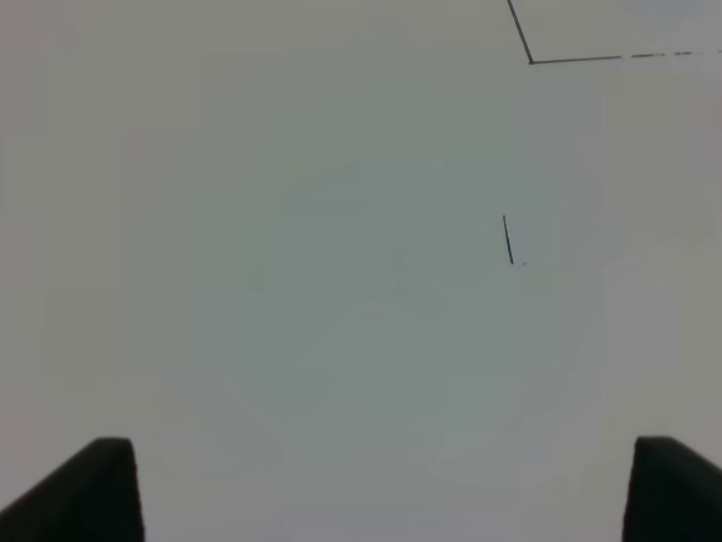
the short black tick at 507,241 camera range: 44 centimetres
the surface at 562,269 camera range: 43 centimetres
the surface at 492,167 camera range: 48 centimetres
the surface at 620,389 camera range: 38 centimetres
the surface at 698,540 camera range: 10 centimetres
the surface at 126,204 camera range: 45 centimetres
